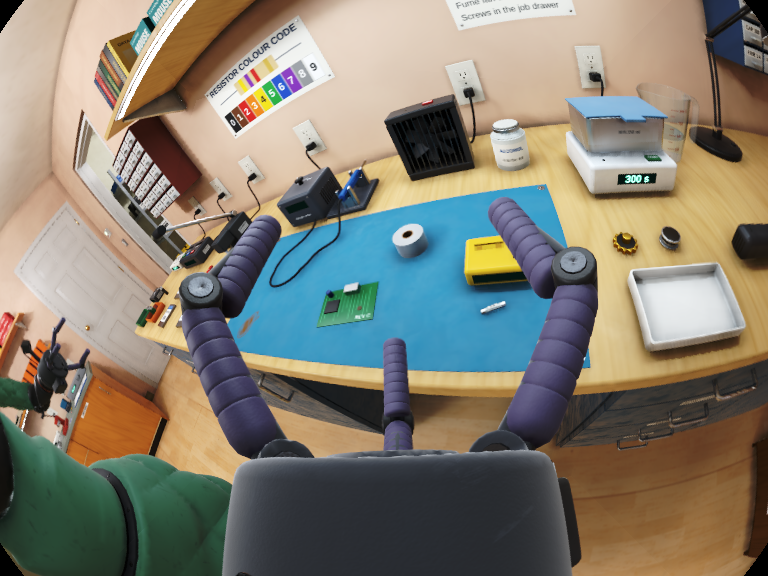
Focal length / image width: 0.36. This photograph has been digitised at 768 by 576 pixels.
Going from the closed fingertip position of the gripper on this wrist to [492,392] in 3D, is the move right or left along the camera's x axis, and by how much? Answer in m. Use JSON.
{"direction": "right", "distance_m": 0.114}

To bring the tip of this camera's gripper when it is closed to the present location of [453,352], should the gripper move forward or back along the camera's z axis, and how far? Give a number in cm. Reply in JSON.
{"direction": "forward", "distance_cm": 17.6}

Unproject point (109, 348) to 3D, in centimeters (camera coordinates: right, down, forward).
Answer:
(-276.5, 60.9, 177.2)

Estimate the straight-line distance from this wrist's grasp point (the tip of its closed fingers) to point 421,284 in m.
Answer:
0.27

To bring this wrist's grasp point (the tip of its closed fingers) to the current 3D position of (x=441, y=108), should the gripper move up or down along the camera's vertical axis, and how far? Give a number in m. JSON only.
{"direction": "up", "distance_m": 0.335}

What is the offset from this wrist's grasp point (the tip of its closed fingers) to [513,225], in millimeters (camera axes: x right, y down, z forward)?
(43, -13, -42)

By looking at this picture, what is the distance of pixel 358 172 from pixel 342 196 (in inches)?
4.12

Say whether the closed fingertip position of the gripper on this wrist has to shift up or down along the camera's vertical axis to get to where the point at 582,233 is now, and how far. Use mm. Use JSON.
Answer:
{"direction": "up", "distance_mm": 69}

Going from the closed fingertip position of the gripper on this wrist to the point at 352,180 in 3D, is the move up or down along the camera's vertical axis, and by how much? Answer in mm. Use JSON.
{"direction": "up", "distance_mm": 242}

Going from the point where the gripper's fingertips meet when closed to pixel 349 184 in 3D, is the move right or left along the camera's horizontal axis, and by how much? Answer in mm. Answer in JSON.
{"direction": "left", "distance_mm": 81}

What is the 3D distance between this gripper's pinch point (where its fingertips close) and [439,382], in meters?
0.21

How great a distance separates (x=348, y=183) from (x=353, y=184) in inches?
0.56

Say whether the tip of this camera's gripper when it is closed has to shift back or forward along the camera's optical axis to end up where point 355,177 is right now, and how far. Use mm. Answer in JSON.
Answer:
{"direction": "forward", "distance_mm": 494}

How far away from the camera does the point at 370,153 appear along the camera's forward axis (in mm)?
786

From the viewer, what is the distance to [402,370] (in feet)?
0.48

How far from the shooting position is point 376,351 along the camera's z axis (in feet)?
1.16

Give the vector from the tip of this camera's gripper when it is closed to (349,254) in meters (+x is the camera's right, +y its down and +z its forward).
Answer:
(-0.067, -0.054, 0.387)

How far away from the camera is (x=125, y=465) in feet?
0.56

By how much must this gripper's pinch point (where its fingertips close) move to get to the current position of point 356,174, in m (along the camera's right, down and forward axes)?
(-0.068, -0.264, 0.500)
